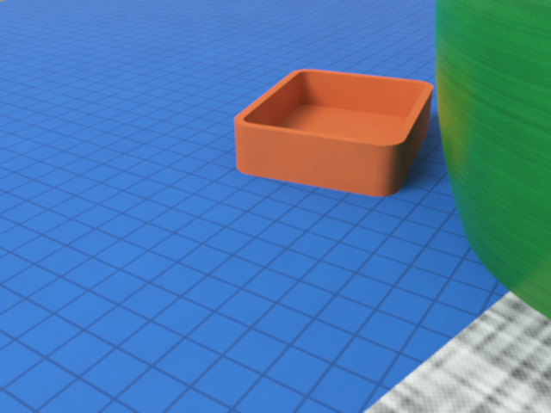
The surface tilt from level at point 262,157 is 90 deg.
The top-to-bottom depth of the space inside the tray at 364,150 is 0.8 in.
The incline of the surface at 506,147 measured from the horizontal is 79 deg.
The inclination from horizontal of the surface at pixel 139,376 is 0 deg.
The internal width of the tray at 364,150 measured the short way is 2.9 in.
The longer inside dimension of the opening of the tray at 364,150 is 3.4 in.
